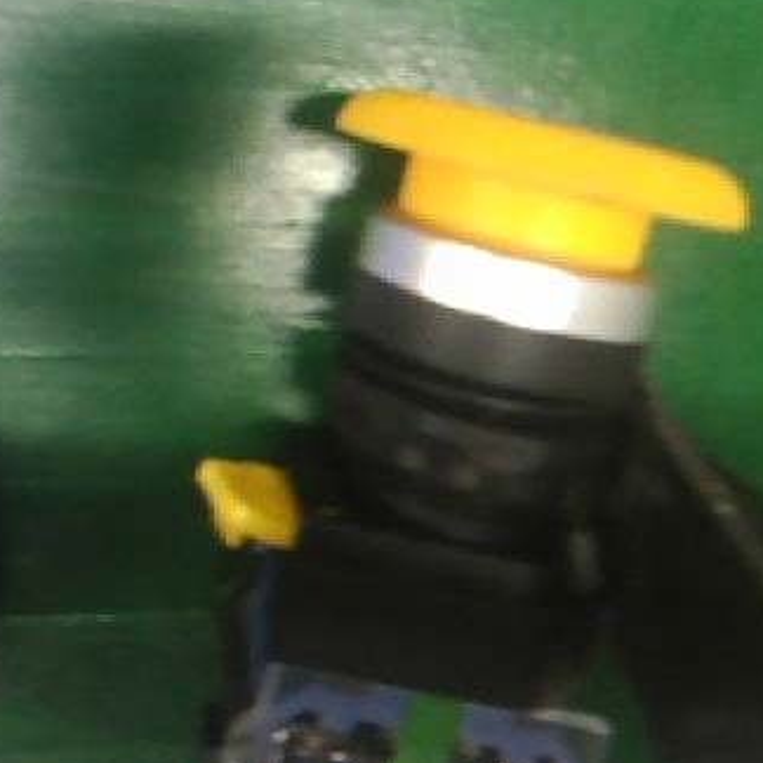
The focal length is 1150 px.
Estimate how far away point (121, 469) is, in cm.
13.1
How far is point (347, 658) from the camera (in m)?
0.099
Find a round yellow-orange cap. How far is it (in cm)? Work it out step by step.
Position in the image: (507, 182)
Opposite edges: (522, 256), (553, 123)
Span in pixels = √((553 − 522)² + (256 − 123)²) = 137 px
Actual span ≈ 1.2 cm
Distance from the camera = focal length × actual span ÷ span in pixels = 1150 × 1.2 ÷ 137 = 10.1 cm
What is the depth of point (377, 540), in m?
0.099
